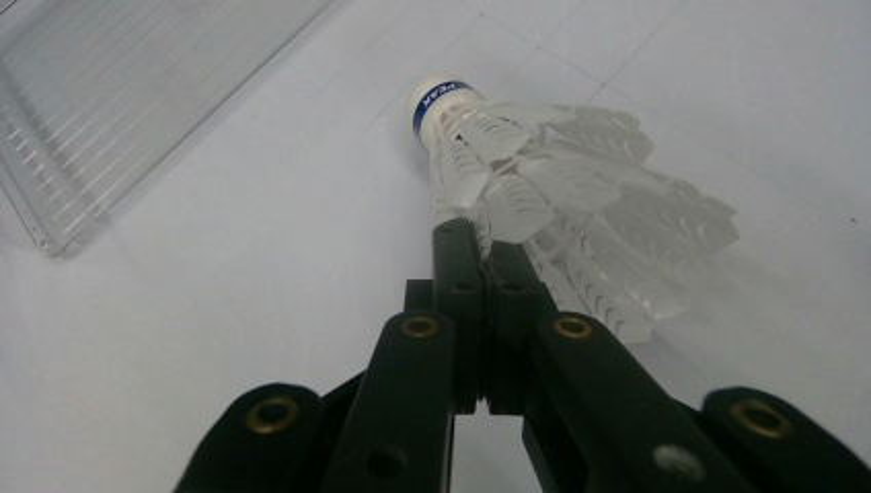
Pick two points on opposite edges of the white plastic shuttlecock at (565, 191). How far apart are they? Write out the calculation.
Physical size ≈ 10.4 cm
Edge pixels: (416, 91), (699, 281)
Apparent size = √((699 - 416)² + (281 - 91)²) = 341 px
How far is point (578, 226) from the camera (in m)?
0.112
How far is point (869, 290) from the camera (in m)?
0.125
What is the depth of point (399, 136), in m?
0.174
